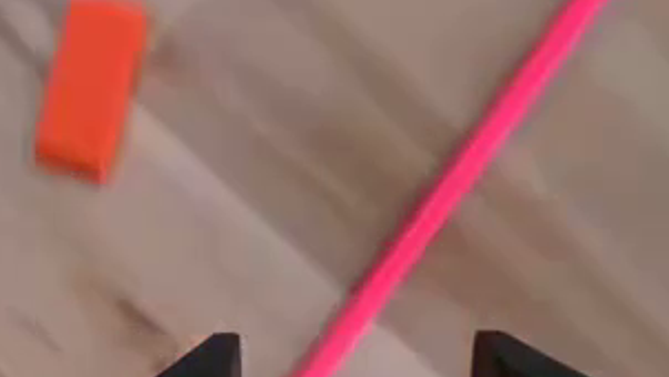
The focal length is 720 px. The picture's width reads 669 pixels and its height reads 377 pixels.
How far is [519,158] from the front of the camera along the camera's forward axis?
0.649 ft

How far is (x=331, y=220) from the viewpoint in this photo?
0.20 m

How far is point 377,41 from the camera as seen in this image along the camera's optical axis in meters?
0.20

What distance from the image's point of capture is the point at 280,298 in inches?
7.96

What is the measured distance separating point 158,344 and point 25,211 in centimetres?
5.4

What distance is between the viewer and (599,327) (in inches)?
7.89

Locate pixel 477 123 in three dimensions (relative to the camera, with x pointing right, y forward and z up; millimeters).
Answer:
(38, 197, 17)

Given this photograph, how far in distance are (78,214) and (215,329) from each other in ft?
0.17

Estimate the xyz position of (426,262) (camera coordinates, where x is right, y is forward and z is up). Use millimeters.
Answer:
(25, 200, -21)

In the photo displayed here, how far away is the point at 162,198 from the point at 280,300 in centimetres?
4.4

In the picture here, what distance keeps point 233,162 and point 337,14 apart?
4.9 centimetres

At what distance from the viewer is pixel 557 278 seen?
200mm

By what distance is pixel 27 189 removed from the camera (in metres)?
0.20

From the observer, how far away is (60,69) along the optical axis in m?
0.19

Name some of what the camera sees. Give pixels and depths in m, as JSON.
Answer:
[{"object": "long pink pencil", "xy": [461, 180], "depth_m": 0.198}]
